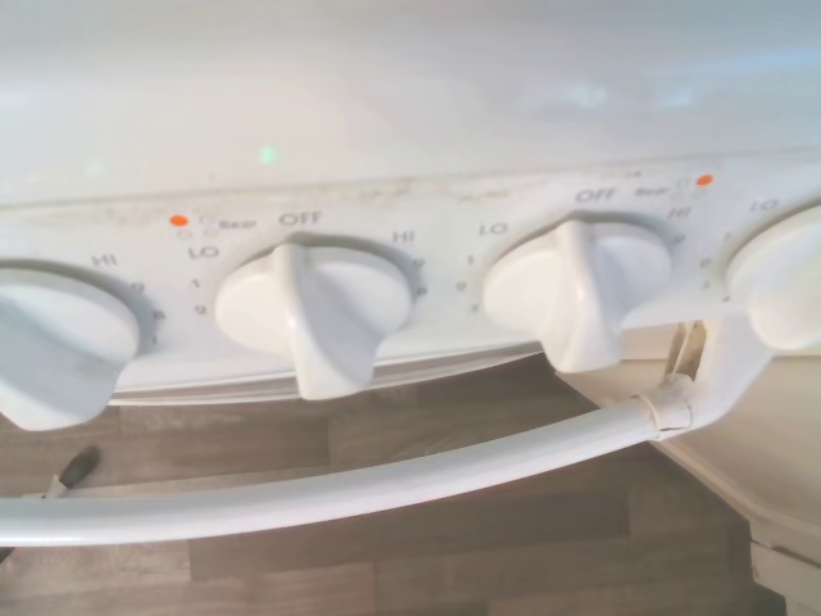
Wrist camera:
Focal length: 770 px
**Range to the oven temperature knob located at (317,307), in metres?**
~0.184 m

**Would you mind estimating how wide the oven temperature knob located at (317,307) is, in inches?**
~1.6 in

